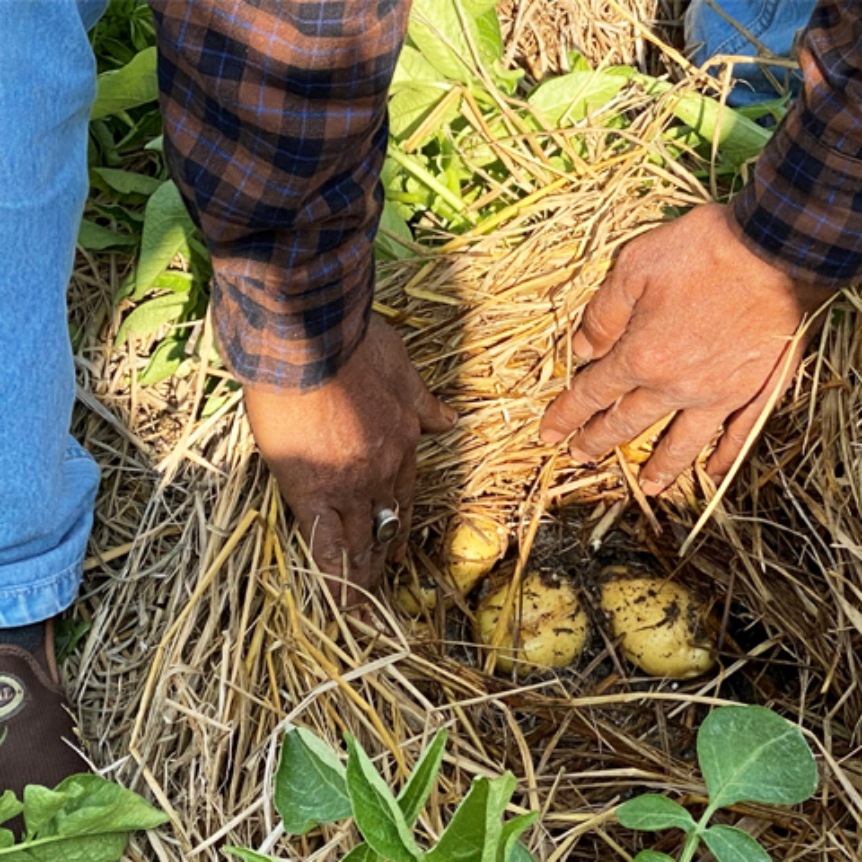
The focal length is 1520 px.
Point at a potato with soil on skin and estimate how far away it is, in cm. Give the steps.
Position in the image: (656, 624)
Opposite edges: (604, 571), (704, 672)
Apparent size = √((704 - 604)² + (672 - 571)²) = 142 px
True size ≈ 9.5 cm
Depth = focal length · true size / apparent size = 1520 · 9.5 / 142 = 101.7 cm
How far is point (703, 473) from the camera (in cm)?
107.7
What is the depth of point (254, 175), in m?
0.81
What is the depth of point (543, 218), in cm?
103.1
